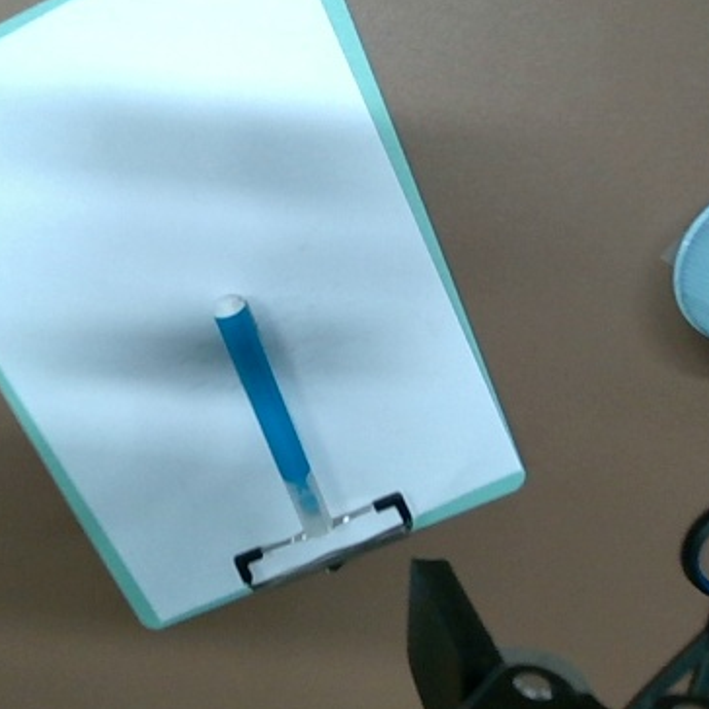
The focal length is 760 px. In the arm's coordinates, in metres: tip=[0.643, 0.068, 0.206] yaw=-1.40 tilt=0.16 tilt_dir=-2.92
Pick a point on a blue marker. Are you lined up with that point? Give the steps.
Blue marker: pixel (232, 314)
Spot straight below the gripper: (213, 318)
Offset right in the image ~ 0.009 m
Offset up in the image ~ 0.004 m
Image right, in the arm's axes = (cos(yaw), sin(yaw)) = (cos(-1.40), sin(-1.40)) = (0.170, -0.985)
Image up, in the arm's axes = (-sin(yaw), cos(yaw)) = (0.985, 0.170)
Move = offset right * image right + offset up * image up = 0.009 * (0.170, -0.985) + 0.004 * (0.985, 0.170) = (0.005, -0.008) m
Target = tip + move = (0.643, 0.068) + (0.005, -0.008) = (0.648, 0.060) m
Distance to move = sqrt(0.005**2 + (-0.008)**2) = 0.009 m
Lined up (within 0.02 m)? 0.009 < 0.02, so yes
